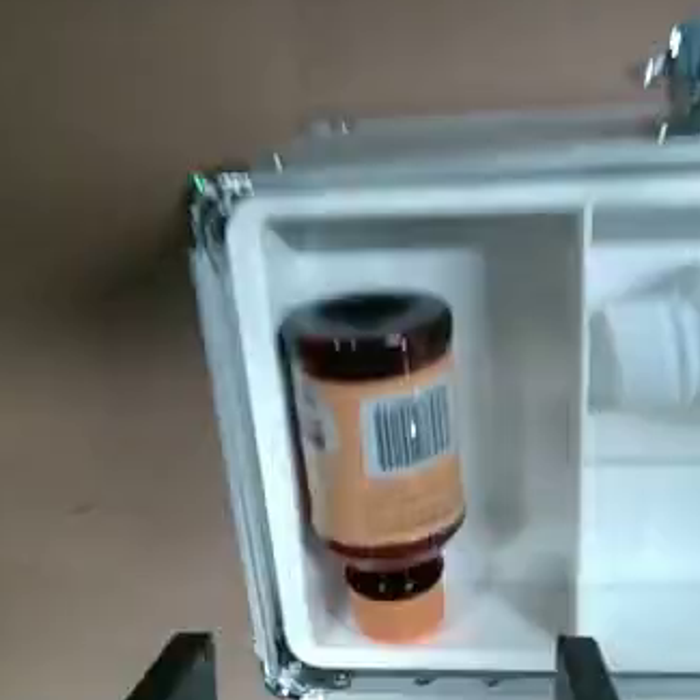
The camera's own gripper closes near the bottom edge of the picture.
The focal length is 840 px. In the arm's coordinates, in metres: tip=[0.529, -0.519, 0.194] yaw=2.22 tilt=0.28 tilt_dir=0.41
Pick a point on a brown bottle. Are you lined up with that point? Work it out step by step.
Brown bottle: at (369, 354)
Where the gripper would land: (425, 477)
Error right in the image ≈ -0.014 m
Error up in the image ≈ 0.037 m
Image right, in the arm's axes = (cos(yaw), sin(yaw)) = (cos(2.22), sin(2.22)) = (-0.605, 0.797)
Image up, in the arm's axes = (-sin(yaw), cos(yaw)) = (-0.797, -0.605)
Move = error right * image right + error up * image up = -0.014 * (-0.605, 0.797) + 0.037 * (-0.797, -0.605) = (-0.021, -0.034) m
Target = tip + move = (0.529, -0.519) + (-0.021, -0.034) = (0.508, -0.553) m
Distance to move = sqrt((-0.021)^2 + (-0.034)^2) = 0.040 m
Lined up (within 0.02 m)? 0.040 >= 0.02, so no
